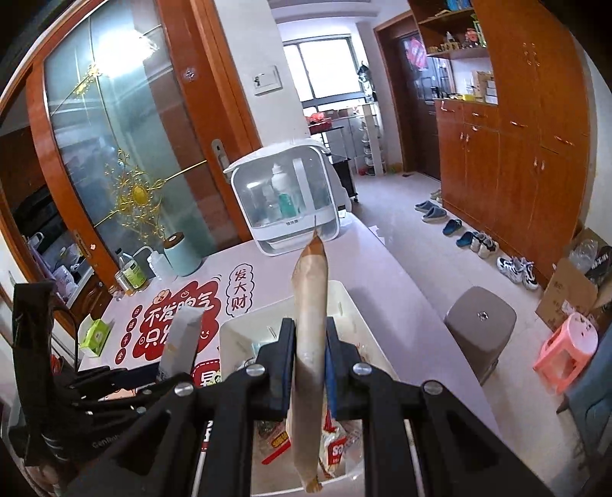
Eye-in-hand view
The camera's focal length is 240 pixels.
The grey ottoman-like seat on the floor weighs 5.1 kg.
How far off is the spot at (x=311, y=306) from whoever took this picture, in inches?

4.0

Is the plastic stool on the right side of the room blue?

No, the plastic stool on the right is pink.

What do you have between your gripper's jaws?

A long, thin, tan object with a pointed tip is between my gripper's jaws.

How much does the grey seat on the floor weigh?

The grey seat weighs 5.1 kg.

Identify whichever of the surface at (x=349, y=386) and the surface at (x=207, y=346) lies farther from the camera.

surface at (x=207, y=346)

Give me the range from the camera to the spot at (x=283, y=198). In inches, please.

24.6

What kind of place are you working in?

I'm in a home, at a table with a light-coloured top near a row of shoes and wooden cabinets.

Estimate the distance from the camera to the surface at (x=420, y=171). In inches, please.

110.8

